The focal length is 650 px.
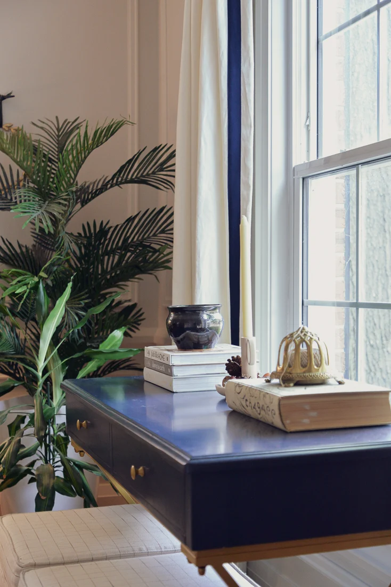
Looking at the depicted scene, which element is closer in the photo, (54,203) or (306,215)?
(306,215)

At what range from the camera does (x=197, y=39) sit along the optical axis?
2.41m

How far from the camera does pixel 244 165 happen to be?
220cm

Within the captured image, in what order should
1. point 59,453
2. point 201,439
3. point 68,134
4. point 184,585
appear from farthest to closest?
point 68,134, point 59,453, point 184,585, point 201,439

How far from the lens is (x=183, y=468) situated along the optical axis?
87 cm

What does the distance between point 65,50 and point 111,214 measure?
36.5 inches

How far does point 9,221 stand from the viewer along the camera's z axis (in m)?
3.51

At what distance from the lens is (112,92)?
3615 mm

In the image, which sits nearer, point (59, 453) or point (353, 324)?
point (353, 324)

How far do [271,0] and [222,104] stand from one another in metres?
0.41

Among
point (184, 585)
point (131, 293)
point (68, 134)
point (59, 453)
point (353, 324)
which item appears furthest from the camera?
point (131, 293)

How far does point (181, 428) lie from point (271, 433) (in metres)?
0.15

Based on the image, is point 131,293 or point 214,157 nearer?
point 214,157

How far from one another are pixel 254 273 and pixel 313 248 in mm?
244

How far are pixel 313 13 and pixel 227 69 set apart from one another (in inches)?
13.3

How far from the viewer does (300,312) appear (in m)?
2.23

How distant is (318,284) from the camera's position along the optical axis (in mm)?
2160

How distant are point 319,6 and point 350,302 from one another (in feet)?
3.31

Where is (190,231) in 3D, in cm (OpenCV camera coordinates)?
(-2, -23, 247)

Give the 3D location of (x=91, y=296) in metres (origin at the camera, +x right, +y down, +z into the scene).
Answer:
(-0.46, 0.01, 2.91)

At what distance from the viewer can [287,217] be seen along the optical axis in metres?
2.29

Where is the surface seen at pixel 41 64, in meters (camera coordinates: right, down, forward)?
(-0.84, -1.25, 3.54)

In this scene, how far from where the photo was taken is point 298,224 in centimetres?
224
